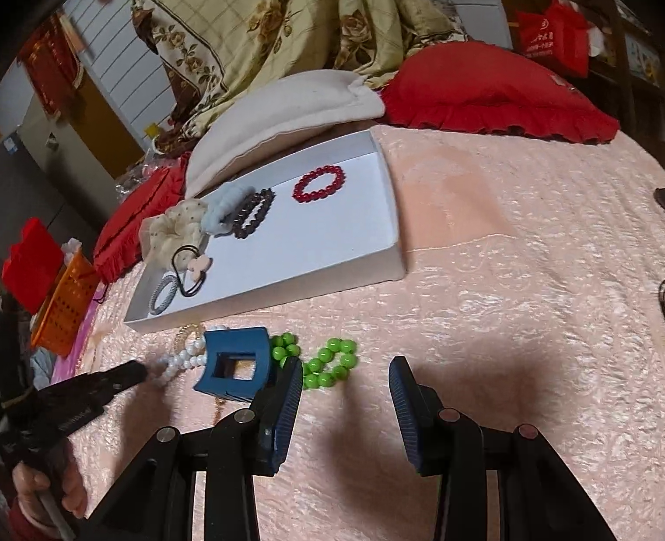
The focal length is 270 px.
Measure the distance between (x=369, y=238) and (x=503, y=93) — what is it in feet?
0.914

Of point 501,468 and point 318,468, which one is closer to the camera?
point 501,468

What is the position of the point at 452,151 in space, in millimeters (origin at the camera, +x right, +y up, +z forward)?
(129, 133, 255)

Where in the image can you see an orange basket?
[65,300]

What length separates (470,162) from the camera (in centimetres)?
23.5

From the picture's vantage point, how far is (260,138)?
37.2cm

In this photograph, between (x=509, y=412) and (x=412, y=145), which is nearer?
(x=509, y=412)

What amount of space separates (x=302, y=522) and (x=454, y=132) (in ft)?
1.359

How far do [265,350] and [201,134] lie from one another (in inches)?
35.22

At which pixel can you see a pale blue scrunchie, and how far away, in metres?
(223, 204), 0.310 metres

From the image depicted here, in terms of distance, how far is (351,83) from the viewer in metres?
0.417

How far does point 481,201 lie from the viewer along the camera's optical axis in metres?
0.199

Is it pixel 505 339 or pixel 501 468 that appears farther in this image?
pixel 505 339

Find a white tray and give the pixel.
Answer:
[383, 265]

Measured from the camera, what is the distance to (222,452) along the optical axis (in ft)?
0.187

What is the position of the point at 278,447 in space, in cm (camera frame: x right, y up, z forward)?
(-1.7, -5.3, 6.8)

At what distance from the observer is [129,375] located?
0.578 feet

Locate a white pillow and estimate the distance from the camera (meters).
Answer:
(286, 112), 0.355 meters

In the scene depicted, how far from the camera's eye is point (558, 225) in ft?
0.519

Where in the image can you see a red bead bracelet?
(319, 184)

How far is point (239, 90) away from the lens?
763 mm

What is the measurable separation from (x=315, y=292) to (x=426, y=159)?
183mm
